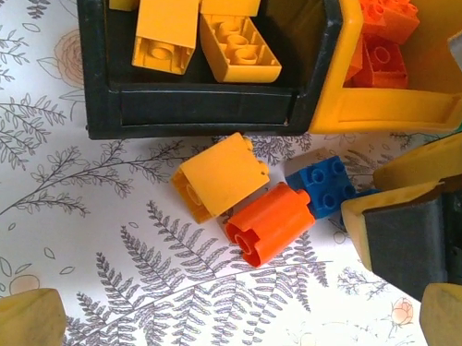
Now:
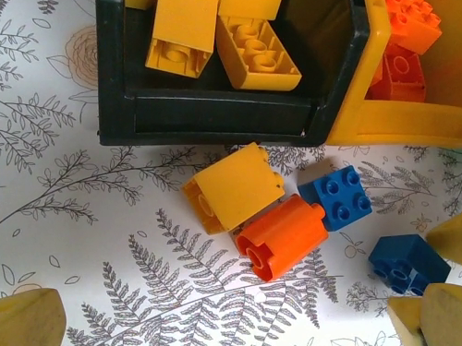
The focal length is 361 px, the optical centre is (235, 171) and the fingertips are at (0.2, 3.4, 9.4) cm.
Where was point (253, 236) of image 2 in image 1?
[241, 223]
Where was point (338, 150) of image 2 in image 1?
[324, 140]
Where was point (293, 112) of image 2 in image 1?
[274, 101]
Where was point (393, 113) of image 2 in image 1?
[374, 100]
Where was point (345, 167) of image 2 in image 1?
[331, 156]
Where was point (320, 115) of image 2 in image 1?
[300, 104]
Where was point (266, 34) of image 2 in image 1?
[248, 30]
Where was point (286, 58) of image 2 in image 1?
[267, 51]
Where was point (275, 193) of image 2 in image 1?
[260, 180]
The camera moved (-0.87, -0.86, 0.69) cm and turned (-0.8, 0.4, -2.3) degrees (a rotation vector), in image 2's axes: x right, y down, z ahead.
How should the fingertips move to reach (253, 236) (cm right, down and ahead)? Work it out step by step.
Match in image 1: (241, 223)
Lens distortion: small
With the camera's turn undone = (241, 223) rotated by (0.8, -0.4, 2.3) degrees = (236, 218)
Disparity in y = 218 - 236 = -18 px
Pixels from centre = 218 - 171 = 47 px
Depth = (focal length × move down - pixels from centre × move ahead) / disparity = (361 × (-0.86) - 47 × 0.69) / (-18) = (-310.46 - 32.43) / (-18) = -342.89 / (-18) = 19.0 cm
Right of the camera = (x - centre x) × depth / focal length = (253 - 235) × 19.0 / 361 = 0.9 cm
Down from the camera = (y - centre y) × depth / focal length = (236 - 171) × 19.0 / 361 = 3.4 cm
From the fingertips = (right, down, depth) - fingertips = (0.9, 3.4, 19.0) - (0.2, 3.4, 9.4) = (0.7, 0.0, 9.6) cm
If I closed now, would that point be between the fingertips? no
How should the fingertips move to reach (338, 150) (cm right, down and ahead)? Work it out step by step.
Match in image 1: (324, 140)
Lens distortion: small
With the camera's turn undone = (324, 140) rotated by (0.8, -0.4, 2.3) degrees = (323, 139)
Disparity in x = 323 - 338 = -15 px
Pixels from centre = 323 - 235 = 88 px
Depth = (focal length × move right - pixels from centre × move ahead) / disparity = (361 × (-0.87) - 88 × 0.69) / (-15) = (-314.07 - 60.72) / (-15) = -374.79 / (-15) = 25.0 cm
Right of the camera = (x - centre x) × depth / focal length = (338 - 235) × 25.0 / 361 = 7.1 cm
Down from the camera = (y - centre y) × depth / focal length = (150 - 171) × 25.0 / 361 = -1.5 cm
From the fingertips = (right, down, depth) - fingertips = (7.1, -1.5, 25.0) - (0.2, 3.4, 9.4) = (6.9, -4.9, 15.6) cm
If I closed now, would that point be between the fingertips? no
